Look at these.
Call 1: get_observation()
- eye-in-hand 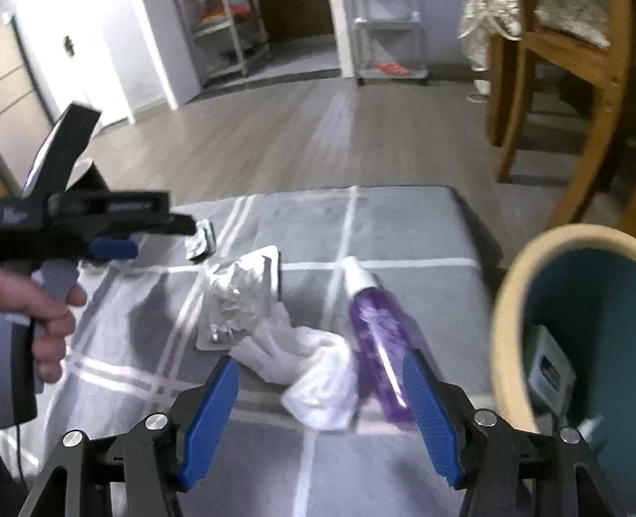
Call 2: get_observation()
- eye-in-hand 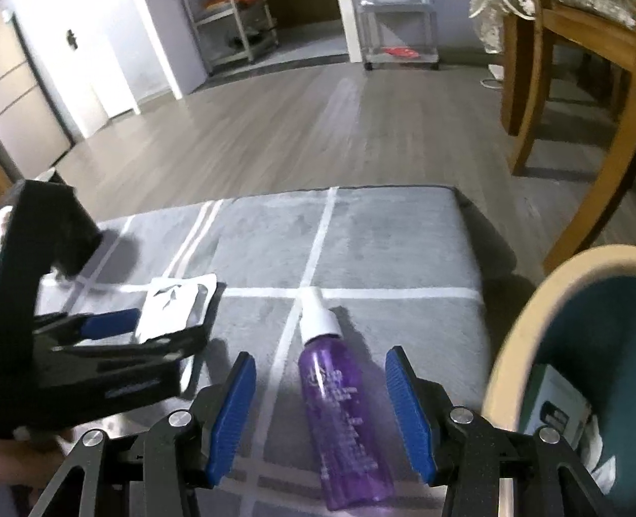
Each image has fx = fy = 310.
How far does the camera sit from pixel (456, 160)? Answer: 66.5cm
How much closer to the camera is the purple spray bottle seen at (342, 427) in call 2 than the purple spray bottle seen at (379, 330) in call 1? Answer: 5.9cm
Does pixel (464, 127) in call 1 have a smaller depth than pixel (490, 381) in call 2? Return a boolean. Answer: false
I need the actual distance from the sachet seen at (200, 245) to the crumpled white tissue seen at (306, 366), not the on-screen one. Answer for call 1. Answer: 17.9cm
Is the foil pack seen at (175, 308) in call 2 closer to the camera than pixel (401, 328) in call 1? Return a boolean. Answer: false
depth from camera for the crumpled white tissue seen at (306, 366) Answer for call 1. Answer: 18.8cm
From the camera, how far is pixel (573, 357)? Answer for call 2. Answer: 20.8cm
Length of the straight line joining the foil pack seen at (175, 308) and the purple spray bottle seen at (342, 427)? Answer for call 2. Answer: 16.0cm
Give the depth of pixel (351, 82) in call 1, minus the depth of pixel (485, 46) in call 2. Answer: 76.5cm
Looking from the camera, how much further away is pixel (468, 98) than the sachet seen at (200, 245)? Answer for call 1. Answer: 80.3cm
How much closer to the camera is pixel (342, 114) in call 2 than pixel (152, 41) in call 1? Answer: 46.4cm
